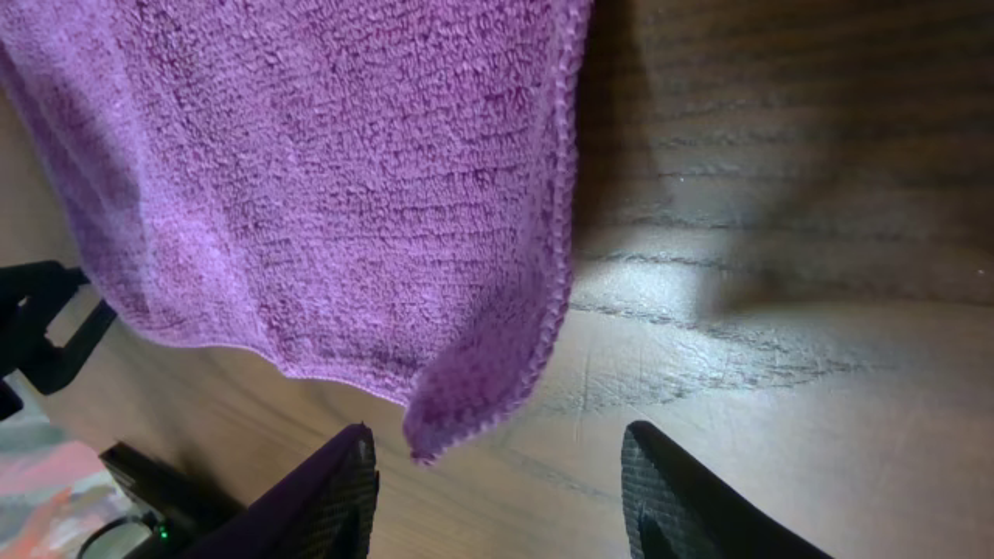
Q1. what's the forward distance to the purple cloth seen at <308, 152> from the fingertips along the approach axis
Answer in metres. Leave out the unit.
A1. 0.072

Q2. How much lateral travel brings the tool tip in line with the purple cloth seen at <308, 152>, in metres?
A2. left by 0.053

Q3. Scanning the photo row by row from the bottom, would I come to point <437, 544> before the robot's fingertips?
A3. yes

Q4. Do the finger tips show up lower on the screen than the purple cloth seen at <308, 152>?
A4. yes

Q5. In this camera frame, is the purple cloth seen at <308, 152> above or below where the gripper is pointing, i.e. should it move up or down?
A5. up

